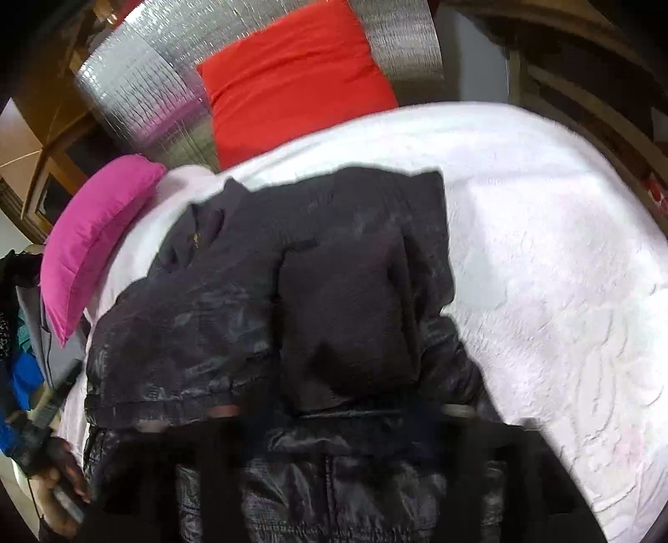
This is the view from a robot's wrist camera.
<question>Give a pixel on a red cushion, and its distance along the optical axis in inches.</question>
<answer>column 292, row 84, 15.9 inches</answer>
